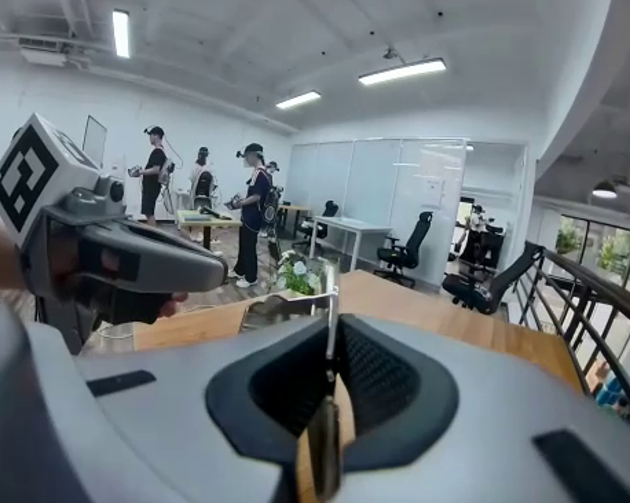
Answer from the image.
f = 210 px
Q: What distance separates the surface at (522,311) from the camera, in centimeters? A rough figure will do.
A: 174cm
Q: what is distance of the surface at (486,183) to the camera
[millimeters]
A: 2980mm
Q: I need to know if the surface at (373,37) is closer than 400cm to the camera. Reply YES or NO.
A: YES
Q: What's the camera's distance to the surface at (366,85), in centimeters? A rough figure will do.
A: 300cm
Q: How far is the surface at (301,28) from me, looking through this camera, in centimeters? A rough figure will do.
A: 200cm
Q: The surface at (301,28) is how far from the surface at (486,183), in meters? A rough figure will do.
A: 4.22m
